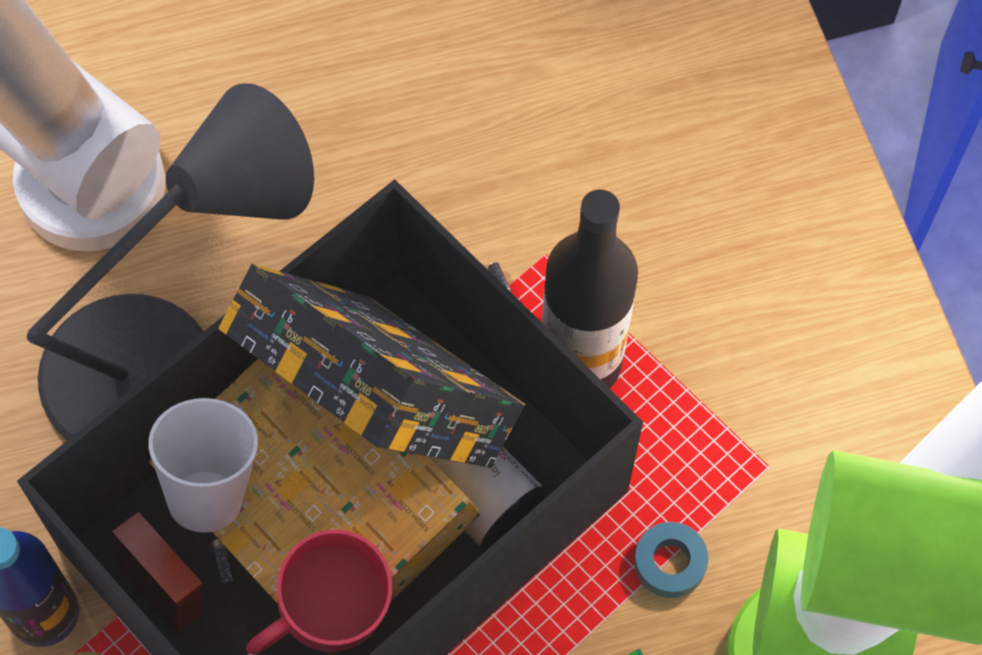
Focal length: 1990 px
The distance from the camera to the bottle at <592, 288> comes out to 1.60 metres.
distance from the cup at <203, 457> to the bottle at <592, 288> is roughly 0.35 metres
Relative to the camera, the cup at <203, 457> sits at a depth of 1.63 metres.
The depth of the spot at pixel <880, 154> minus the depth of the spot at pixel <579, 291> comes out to 1.36 metres.
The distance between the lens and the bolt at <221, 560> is 1.70 metres.
